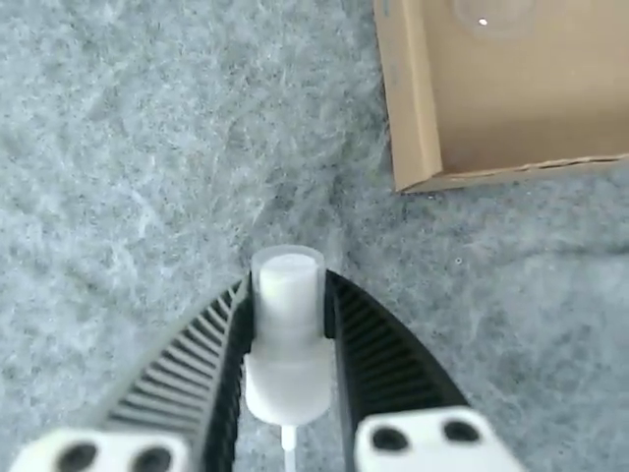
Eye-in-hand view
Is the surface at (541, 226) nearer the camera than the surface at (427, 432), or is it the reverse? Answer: surface at (427, 432)
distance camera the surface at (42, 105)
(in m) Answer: 0.174
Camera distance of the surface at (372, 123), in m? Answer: 0.165
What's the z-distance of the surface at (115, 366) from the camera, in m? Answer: 0.174
